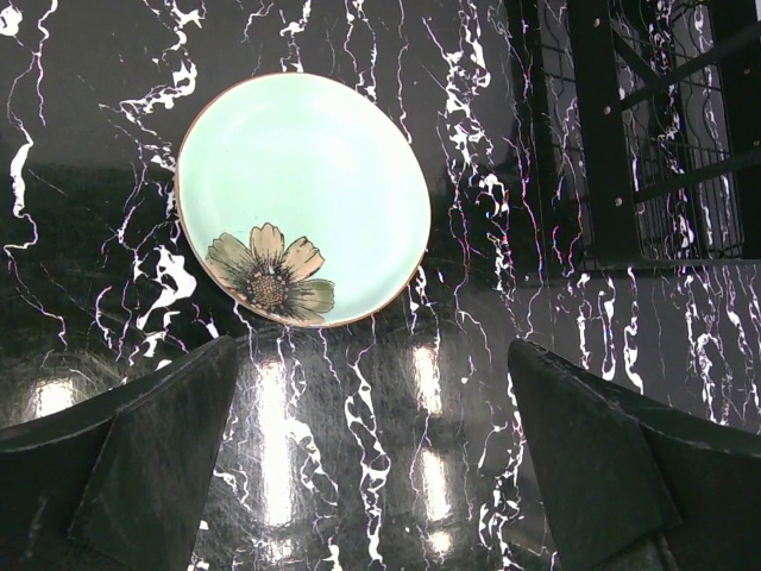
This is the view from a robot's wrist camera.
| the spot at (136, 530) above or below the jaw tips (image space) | below |
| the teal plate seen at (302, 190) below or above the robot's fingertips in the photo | above |
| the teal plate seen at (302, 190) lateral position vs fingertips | 6.2 cm to the left |
